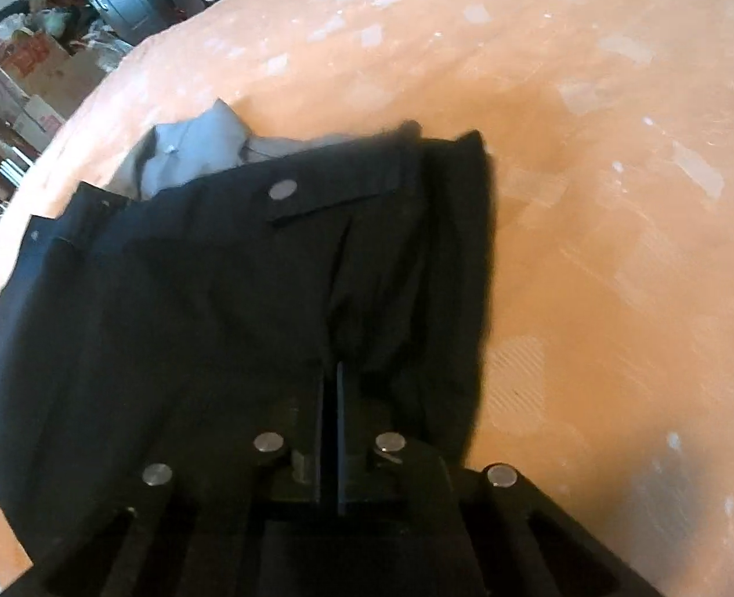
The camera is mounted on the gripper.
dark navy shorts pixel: (231,289)
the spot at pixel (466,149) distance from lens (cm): 16.0
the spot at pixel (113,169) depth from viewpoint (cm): 32.5
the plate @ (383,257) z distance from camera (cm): Not visible.
